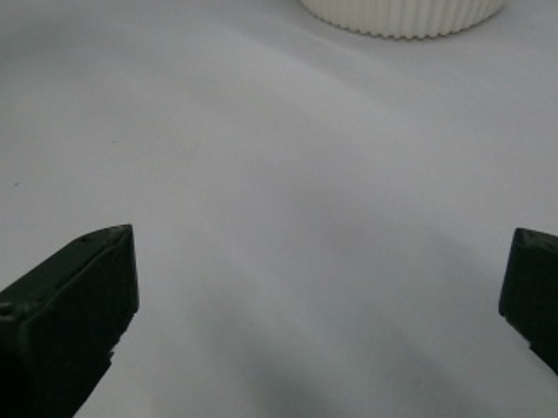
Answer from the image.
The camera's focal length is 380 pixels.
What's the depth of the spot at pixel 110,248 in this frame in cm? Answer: roughly 7.9 cm
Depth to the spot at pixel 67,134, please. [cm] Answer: roughly 21.9 cm
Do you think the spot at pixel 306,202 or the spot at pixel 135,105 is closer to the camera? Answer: the spot at pixel 306,202
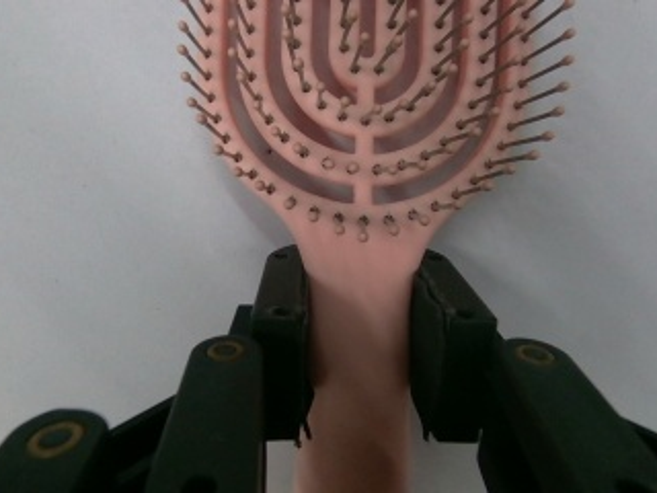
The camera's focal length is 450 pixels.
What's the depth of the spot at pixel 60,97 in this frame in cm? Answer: roughly 10.1 cm
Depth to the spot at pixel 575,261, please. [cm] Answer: roughly 10.9 cm
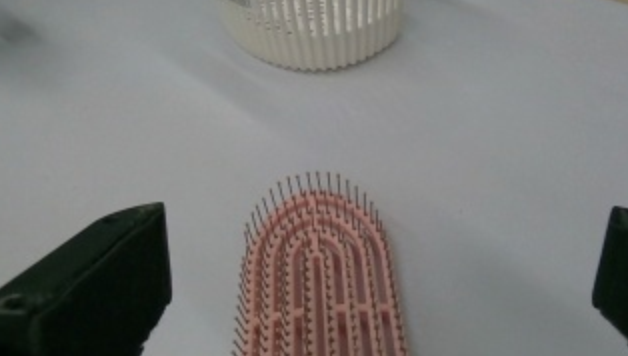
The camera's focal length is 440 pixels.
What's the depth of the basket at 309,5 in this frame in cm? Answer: roughly 26.7 cm
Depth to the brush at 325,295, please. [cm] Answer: roughly 19.3 cm
